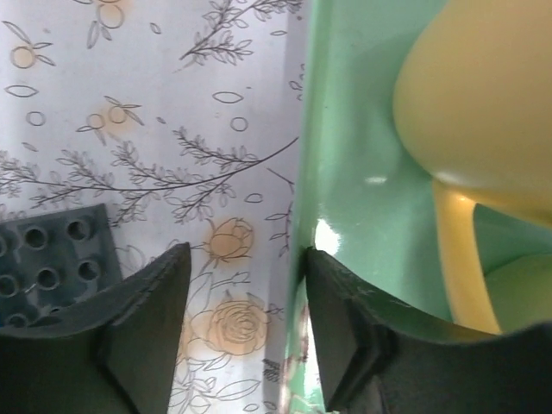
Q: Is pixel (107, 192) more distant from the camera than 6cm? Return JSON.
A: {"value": true}
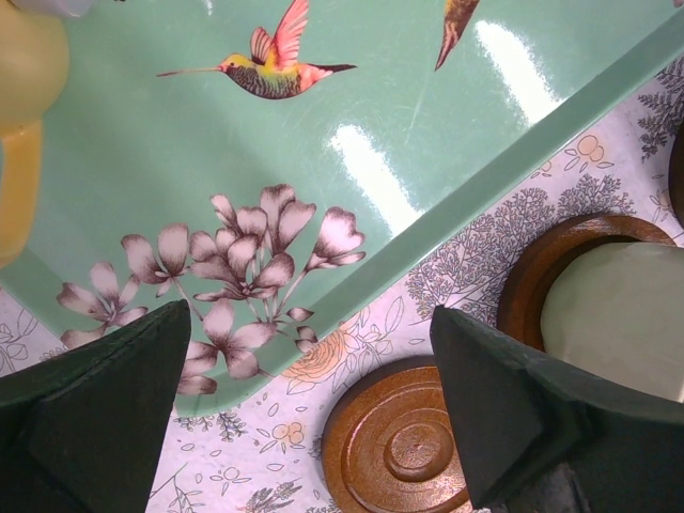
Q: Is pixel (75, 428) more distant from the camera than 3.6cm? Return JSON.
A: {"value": true}
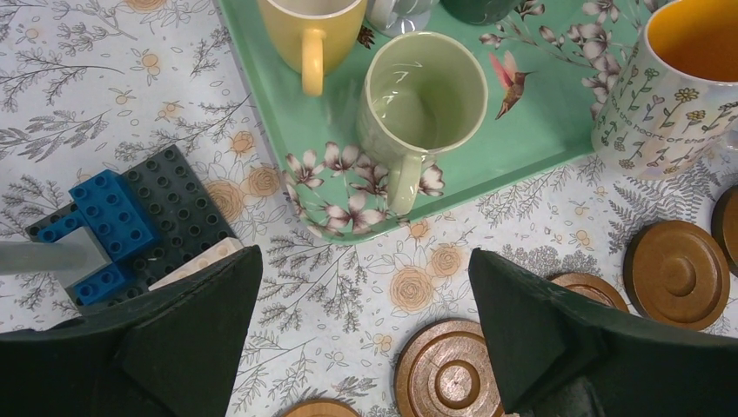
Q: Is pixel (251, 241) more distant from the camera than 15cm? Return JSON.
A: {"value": true}
